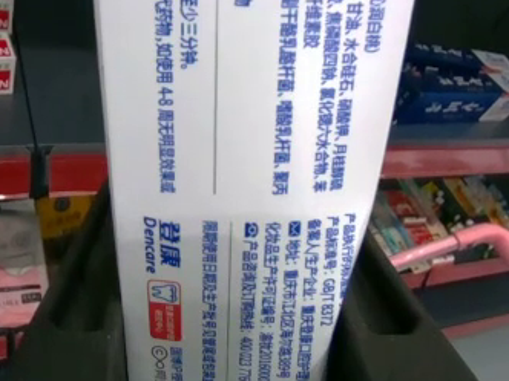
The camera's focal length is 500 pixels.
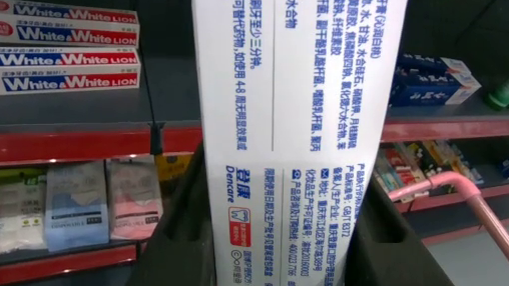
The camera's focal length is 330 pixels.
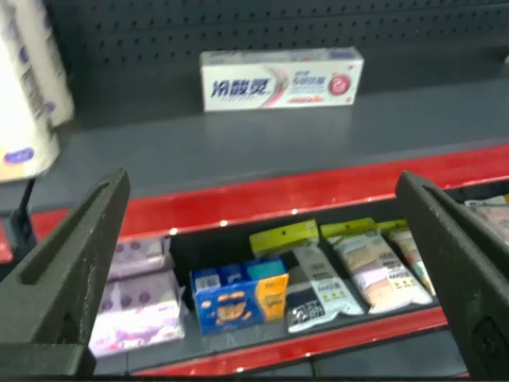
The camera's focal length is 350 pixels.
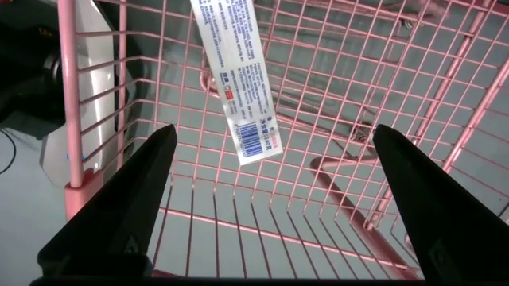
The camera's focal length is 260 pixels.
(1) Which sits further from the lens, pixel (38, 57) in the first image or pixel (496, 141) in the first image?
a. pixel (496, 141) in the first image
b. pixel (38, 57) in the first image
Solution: a. pixel (496, 141) in the first image
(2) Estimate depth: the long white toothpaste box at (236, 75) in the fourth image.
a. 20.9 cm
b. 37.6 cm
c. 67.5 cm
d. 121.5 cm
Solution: a. 20.9 cm
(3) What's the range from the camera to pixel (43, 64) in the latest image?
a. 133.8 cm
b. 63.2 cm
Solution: b. 63.2 cm
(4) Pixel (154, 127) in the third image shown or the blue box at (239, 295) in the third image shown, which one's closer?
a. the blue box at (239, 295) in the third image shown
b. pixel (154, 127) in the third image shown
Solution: b. pixel (154, 127) in the third image shown
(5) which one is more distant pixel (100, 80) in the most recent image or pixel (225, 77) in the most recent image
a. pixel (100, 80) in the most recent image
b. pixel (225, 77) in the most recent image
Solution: a. pixel (100, 80) in the most recent image
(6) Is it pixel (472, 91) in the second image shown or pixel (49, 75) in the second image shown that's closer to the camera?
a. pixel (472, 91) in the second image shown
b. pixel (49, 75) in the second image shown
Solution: b. pixel (49, 75) in the second image shown
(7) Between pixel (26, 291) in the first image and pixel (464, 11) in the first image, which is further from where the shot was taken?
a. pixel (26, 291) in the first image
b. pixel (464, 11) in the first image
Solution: b. pixel (464, 11) in the first image
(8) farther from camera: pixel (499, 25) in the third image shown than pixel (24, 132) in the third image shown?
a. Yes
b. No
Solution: a. Yes
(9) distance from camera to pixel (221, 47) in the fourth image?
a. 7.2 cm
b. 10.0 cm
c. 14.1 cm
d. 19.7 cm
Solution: d. 19.7 cm
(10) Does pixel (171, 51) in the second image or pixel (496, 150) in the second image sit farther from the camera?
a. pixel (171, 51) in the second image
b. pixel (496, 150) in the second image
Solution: b. pixel (496, 150) in the second image
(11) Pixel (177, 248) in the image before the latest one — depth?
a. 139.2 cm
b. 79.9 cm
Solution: b. 79.9 cm
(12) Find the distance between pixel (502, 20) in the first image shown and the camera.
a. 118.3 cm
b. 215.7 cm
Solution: a. 118.3 cm
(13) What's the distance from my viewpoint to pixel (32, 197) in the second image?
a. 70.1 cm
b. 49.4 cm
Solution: a. 70.1 cm
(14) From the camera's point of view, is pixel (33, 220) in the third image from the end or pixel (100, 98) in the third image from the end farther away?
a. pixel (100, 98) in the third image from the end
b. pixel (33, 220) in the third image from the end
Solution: b. pixel (33, 220) in the third image from the end
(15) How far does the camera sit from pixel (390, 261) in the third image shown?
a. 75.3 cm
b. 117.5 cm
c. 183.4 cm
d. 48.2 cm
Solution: a. 75.3 cm
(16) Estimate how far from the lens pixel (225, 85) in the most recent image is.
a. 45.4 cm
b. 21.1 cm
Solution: b. 21.1 cm
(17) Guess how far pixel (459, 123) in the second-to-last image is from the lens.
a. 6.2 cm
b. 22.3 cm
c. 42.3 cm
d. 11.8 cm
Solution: c. 42.3 cm
